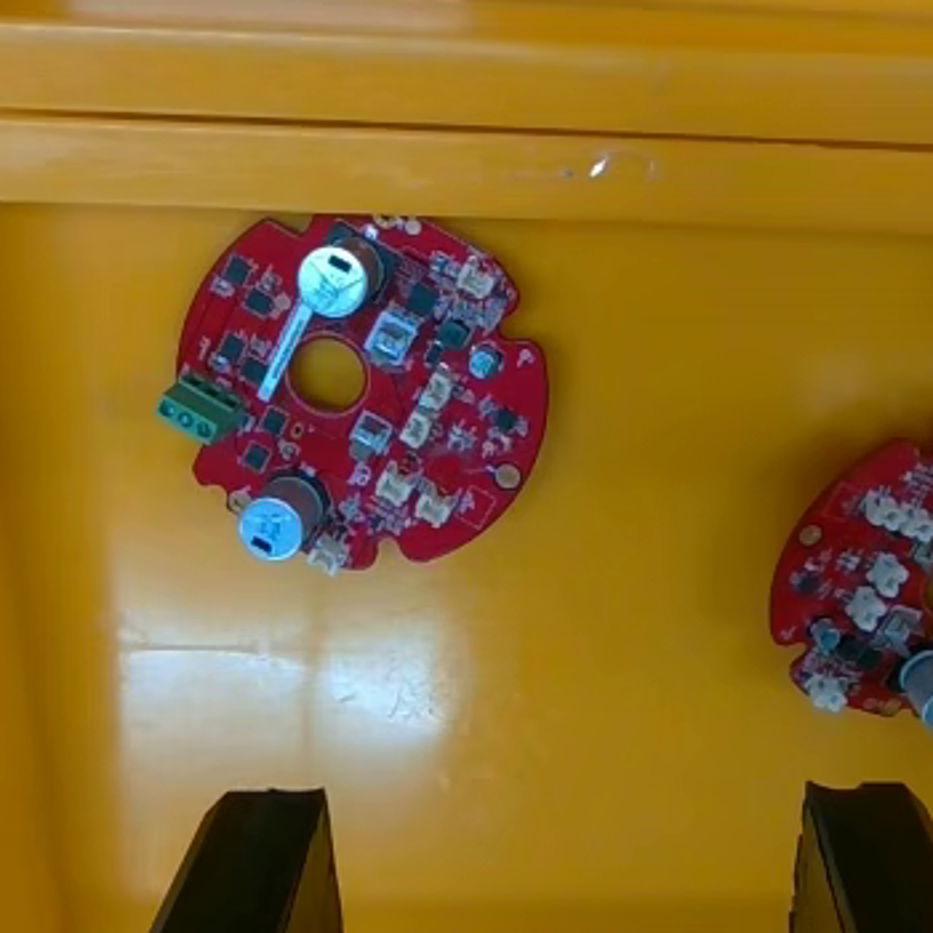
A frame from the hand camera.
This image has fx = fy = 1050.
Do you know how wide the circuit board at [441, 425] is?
Approximately 0.091 metres.

